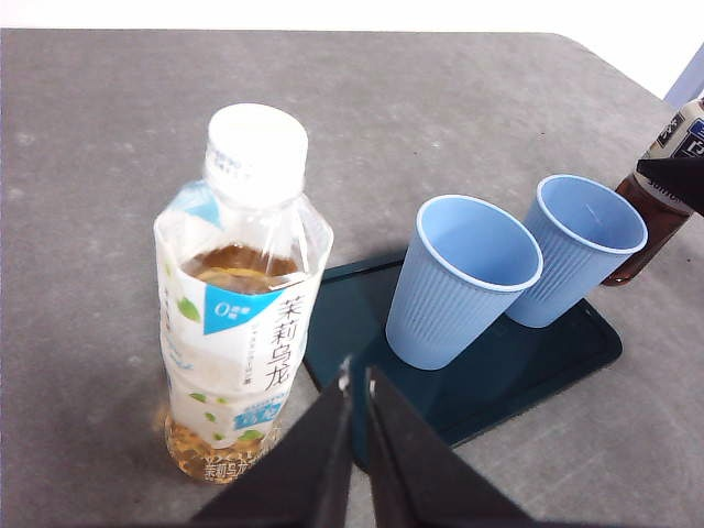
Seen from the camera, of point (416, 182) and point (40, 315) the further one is point (416, 182).
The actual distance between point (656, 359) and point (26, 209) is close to 532 mm.
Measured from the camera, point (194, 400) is 214 mm away.
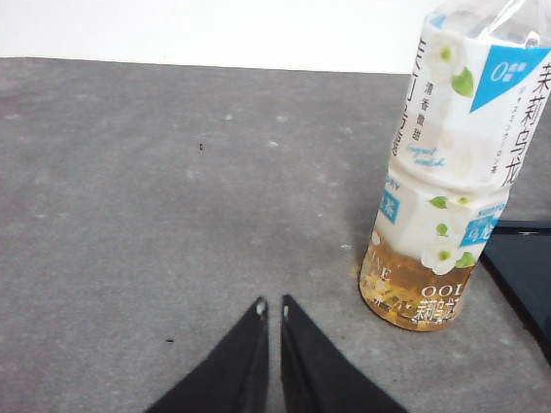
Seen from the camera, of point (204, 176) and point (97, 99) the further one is point (97, 99).
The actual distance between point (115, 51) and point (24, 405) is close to 574 mm.
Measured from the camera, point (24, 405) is 217 mm away.
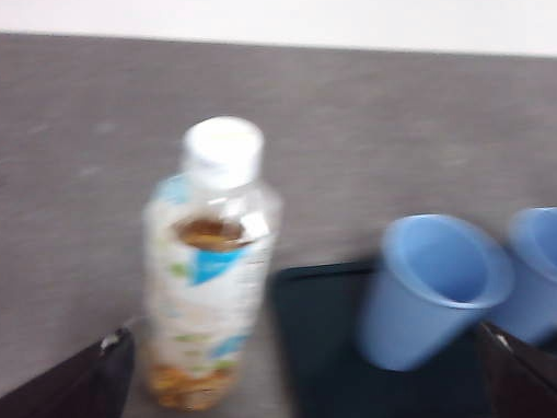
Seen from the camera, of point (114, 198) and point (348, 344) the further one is point (114, 198).
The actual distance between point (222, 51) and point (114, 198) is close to 329 mm.
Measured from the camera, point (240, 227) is 221 mm away.
